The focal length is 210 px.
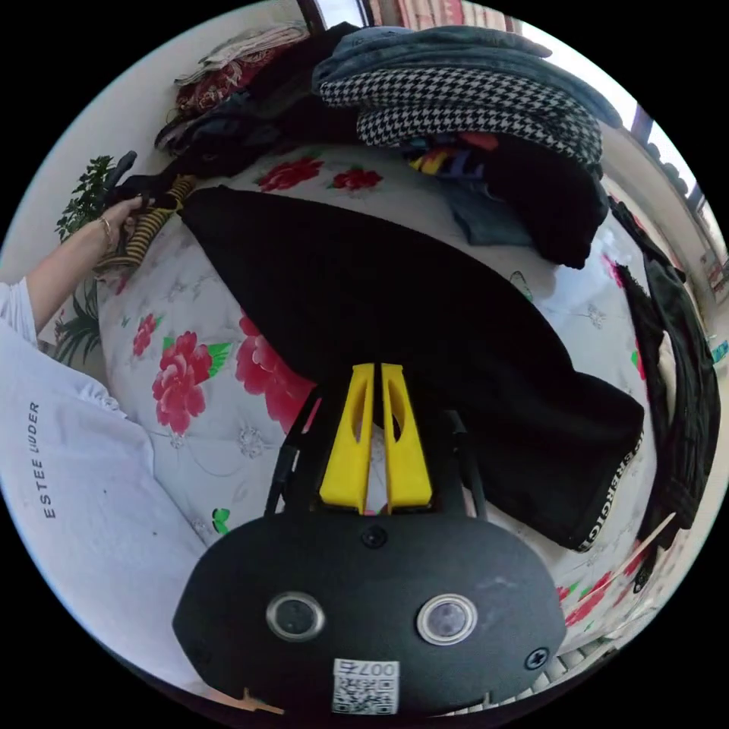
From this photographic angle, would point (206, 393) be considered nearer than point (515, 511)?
No

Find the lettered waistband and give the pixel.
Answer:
(610,493)

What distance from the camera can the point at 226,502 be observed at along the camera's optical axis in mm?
190

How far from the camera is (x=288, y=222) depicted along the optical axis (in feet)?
0.877

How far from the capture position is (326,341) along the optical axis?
0.705 ft

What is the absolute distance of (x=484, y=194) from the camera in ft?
0.656

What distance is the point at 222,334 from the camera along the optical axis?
9.45 inches

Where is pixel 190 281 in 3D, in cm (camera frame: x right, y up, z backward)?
(-30.4, 15.8, -27.9)

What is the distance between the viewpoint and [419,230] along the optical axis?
0.796 feet

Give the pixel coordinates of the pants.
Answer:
(395, 303)

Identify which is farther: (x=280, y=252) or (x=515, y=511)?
(x=280, y=252)

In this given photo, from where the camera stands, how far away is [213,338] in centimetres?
24.1

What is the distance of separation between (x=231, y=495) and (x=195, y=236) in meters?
0.492

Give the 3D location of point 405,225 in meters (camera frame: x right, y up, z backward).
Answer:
(0.056, 0.197, -0.247)

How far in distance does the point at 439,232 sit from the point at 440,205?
0.220ft

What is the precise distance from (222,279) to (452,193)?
35.9cm

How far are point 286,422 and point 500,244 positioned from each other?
34.5 cm

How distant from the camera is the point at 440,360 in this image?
19.6 cm
